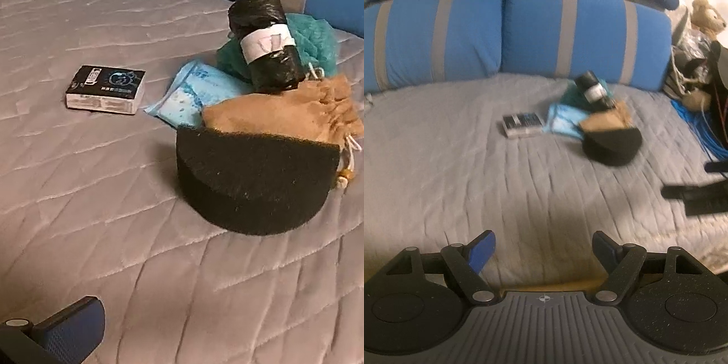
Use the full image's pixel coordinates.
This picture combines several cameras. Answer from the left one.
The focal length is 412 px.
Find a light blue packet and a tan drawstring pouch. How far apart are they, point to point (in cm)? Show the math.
Light blue packet: pixel (196, 92), depth: about 36.7 cm
Tan drawstring pouch: pixel (284, 109), depth: about 32.5 cm
Offset in the image plane: about 8.0 cm
Depth offset = 36.7 - 32.5 = 4.2 cm
Distance = sqrt(offset in the image plane^2 + depth offset^2) = sqrt(8.0^2 + 4.2^2) = 9.0 cm
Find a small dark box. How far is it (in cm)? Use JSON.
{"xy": [105, 91], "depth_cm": 35.7}
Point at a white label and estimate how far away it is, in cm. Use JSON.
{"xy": [264, 40], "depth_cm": 31.5}
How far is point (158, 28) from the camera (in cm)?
48.6
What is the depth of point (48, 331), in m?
0.098
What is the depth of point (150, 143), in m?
0.346
